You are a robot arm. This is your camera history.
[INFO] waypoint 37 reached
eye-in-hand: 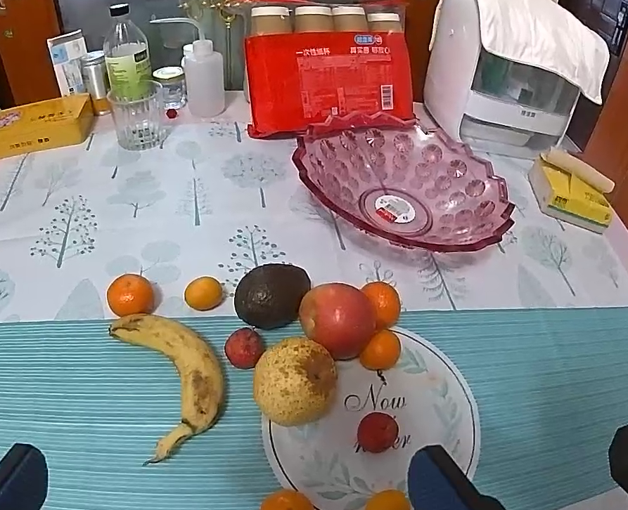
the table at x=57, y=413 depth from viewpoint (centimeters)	30.7
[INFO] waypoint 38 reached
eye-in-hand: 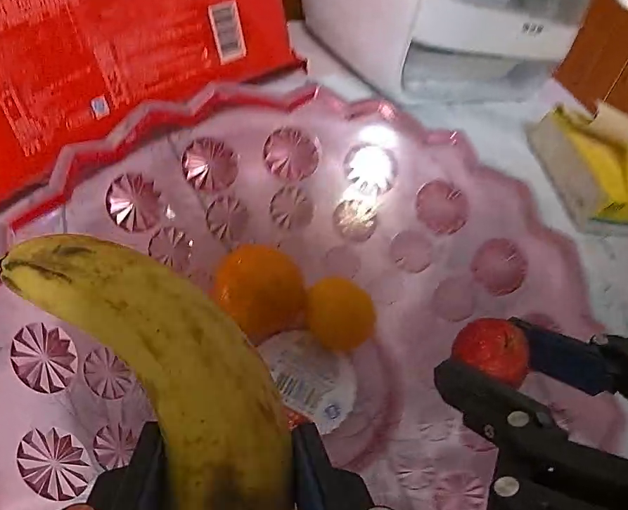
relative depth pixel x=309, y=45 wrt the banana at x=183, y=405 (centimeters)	28.9
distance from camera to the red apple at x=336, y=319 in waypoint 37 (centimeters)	35.2
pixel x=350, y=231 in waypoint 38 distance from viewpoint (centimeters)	23.1
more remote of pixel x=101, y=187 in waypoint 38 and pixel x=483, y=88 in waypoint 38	pixel x=483, y=88 in waypoint 38
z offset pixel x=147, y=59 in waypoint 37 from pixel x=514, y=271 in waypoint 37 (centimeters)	10.4
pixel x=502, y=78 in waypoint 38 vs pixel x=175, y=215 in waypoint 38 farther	pixel x=502, y=78 in waypoint 38
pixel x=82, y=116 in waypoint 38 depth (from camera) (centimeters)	21.5
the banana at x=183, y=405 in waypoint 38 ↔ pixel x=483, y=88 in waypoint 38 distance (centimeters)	40.1
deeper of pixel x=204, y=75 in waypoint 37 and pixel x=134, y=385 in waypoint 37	pixel x=204, y=75 in waypoint 37
